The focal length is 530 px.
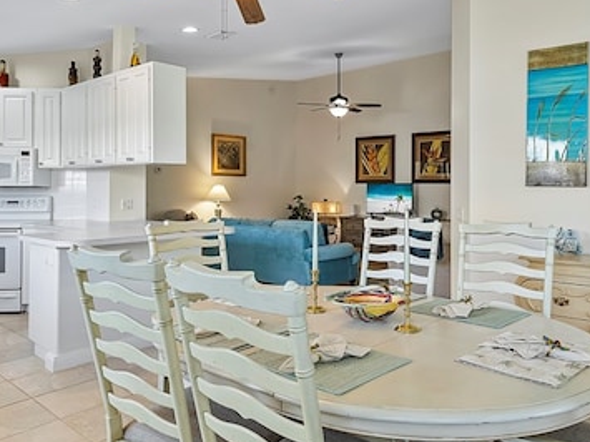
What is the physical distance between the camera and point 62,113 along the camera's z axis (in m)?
5.59

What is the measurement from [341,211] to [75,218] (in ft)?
12.2

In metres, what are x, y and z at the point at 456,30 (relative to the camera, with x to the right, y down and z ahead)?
(1.26, -1.48, 3.94)

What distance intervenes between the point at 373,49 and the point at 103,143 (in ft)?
11.0

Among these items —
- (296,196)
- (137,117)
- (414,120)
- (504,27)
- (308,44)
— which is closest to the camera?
(504,27)

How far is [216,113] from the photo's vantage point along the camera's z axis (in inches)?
321

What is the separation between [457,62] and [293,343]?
3399mm

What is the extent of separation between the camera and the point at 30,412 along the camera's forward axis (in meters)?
3.24

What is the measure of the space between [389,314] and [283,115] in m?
6.82

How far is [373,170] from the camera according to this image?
759cm

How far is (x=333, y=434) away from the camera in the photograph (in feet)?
5.87

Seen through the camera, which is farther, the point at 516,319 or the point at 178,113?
the point at 178,113

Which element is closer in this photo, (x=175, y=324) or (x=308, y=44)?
(x=175, y=324)

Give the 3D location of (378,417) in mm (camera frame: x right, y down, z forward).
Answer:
(203, 469, 1302)

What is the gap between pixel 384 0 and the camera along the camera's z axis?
14.3ft

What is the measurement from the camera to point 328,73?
7991 millimetres

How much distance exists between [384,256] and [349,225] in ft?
15.0

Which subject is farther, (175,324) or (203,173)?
(203,173)

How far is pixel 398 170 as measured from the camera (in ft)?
24.0

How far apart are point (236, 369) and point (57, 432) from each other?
2139mm

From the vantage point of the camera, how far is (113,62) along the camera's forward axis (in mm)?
5048

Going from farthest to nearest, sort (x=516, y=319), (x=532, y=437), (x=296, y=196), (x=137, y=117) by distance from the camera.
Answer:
(x=296, y=196) → (x=137, y=117) → (x=516, y=319) → (x=532, y=437)

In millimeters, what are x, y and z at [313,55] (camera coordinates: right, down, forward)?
(243, -2110, 6594)
